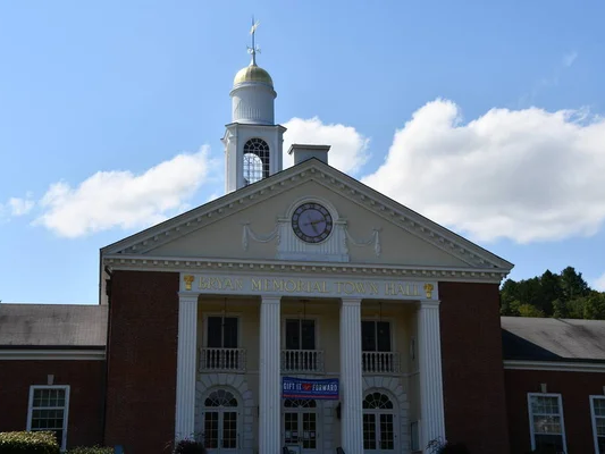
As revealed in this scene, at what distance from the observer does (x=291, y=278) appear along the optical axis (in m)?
31.8

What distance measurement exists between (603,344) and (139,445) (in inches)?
777

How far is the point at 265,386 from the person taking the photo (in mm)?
30790

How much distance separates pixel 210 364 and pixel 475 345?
10033 mm

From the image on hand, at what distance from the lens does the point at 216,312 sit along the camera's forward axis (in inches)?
1327

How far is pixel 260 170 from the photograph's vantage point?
38334mm

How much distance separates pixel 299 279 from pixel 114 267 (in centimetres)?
666

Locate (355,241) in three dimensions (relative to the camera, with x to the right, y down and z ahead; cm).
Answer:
(201, 53, 3276)

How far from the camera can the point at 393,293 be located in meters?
32.5

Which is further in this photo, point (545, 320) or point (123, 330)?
point (545, 320)

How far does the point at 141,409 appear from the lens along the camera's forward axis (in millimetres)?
29593

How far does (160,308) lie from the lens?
3072 cm

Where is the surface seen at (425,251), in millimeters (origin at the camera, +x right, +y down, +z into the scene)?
(4676, 931, 33216)

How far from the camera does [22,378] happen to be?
1219 inches

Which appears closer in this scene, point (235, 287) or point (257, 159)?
point (235, 287)

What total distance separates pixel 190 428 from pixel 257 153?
13.4m

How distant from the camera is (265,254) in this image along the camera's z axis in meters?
31.9

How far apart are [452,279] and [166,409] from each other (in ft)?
38.4

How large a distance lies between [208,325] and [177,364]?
358 cm

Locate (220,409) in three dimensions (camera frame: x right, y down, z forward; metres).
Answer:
(-3.07, 6.85, 32.67)

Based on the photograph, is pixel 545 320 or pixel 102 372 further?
pixel 545 320
